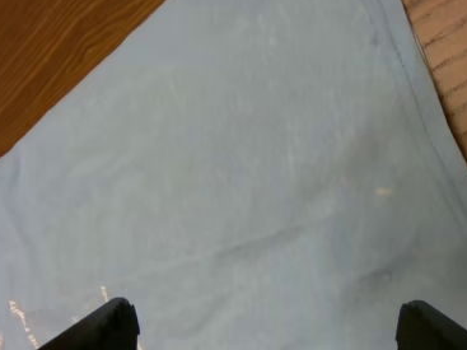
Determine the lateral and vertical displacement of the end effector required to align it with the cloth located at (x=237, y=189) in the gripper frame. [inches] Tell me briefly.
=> Go 0.7 inches to the left and 1.4 inches down.
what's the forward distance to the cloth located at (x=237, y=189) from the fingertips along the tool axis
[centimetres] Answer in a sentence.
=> Depth-wise, along the approach, the cloth located at (x=237, y=189) lies in front of the fingers by 13.7 centimetres.
